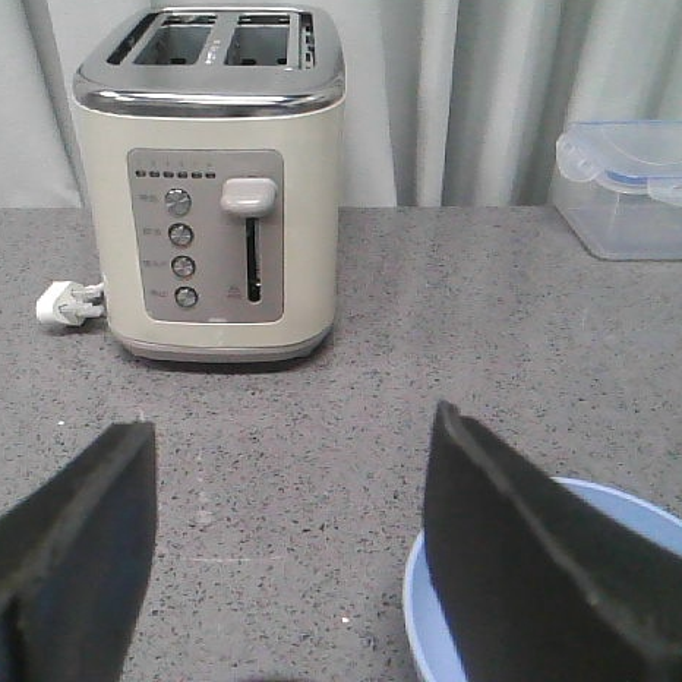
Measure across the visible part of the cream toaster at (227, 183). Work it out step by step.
Real size: about 14.1 cm
Endpoints: (88, 183), (340, 183)
Size in the image = 340 - 88 = 252 px
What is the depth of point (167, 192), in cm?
38.8
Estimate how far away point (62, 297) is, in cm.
48.8
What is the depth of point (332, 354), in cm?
48.0
